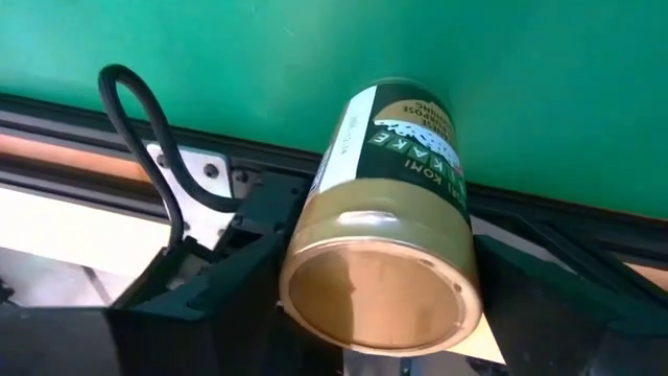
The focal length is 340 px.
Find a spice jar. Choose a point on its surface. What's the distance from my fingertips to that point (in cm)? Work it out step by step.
Where the fingertips would meet: at (368, 250), depth ≈ 11.0 cm
Spice jar: at (381, 245), depth ≈ 8.2 cm
Ahead = object depth − fingertip depth = 8.2 − 11.0 = -2.8 cm
Right of the fingertips ≈ 0.1 cm
Down from the fingertips ≈ -0.6 cm
Total distance = √(ahead² + right² + down²) = √((-2.8)² + 0.1² + (-0.6)²) = 2.9 cm
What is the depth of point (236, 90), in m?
0.198
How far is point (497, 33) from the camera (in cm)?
15.4
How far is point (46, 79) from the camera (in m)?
0.220
